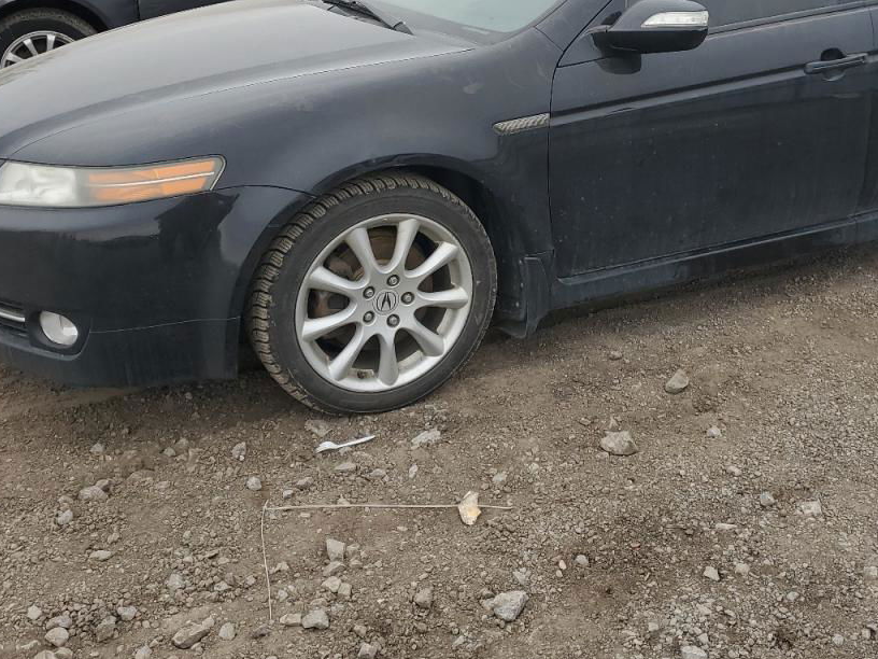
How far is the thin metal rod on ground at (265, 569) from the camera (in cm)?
270.9
